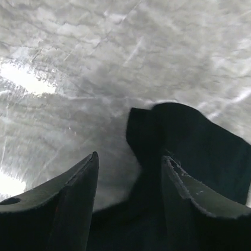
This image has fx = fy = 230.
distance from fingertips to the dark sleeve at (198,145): 9.3 cm.
